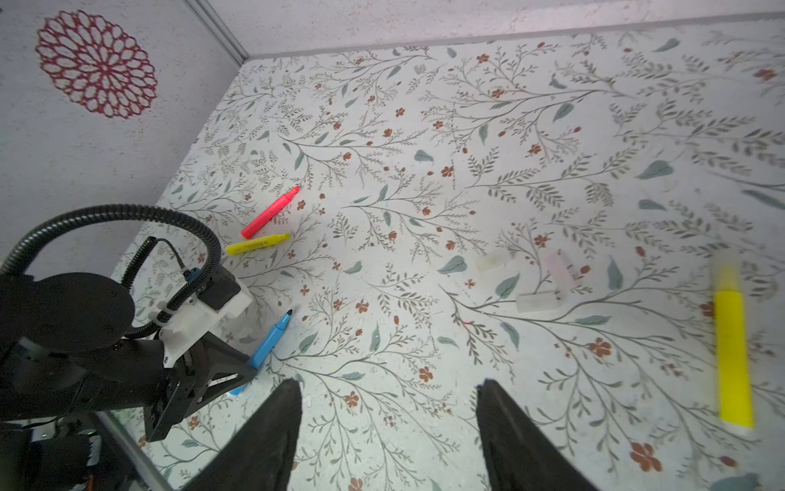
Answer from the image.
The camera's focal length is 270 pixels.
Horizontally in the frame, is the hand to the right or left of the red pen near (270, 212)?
Right.

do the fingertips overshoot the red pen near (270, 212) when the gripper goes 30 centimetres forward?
Nope.

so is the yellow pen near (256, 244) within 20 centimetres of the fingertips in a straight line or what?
Nope.

